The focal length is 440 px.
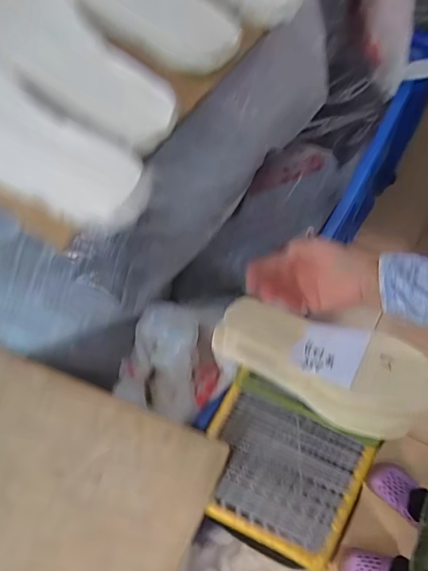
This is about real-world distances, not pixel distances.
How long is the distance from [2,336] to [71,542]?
11.78 inches

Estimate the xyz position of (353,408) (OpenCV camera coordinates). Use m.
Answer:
(0.190, 0.168, 0.542)

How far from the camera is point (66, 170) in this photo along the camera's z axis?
1.454ft

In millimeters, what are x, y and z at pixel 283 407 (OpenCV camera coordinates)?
(110, 190, 636)

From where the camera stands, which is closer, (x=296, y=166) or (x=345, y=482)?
(x=345, y=482)

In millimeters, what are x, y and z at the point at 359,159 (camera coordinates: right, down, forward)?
(333, -269, 993)

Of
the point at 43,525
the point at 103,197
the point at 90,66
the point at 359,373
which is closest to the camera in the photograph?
the point at 103,197

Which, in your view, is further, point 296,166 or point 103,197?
point 296,166

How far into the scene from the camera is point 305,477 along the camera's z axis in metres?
0.585

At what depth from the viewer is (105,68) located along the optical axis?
1.531ft

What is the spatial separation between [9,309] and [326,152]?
2.169ft

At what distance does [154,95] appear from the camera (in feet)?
1.454

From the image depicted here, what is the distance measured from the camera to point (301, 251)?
0.481 m

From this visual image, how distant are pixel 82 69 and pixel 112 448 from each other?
1.477ft

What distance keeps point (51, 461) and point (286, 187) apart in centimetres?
57.9

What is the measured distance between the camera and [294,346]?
1.844 feet

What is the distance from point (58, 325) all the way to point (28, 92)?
0.989 ft

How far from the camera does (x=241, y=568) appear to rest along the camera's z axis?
2.838 feet

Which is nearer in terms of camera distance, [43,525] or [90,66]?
[90,66]

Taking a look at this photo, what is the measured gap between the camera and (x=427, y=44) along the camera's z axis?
1023 millimetres

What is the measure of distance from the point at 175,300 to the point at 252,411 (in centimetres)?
27.7

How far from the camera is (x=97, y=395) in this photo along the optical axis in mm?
636

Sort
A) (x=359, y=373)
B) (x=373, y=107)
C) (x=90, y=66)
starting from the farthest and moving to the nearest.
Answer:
1. (x=373, y=107)
2. (x=359, y=373)
3. (x=90, y=66)
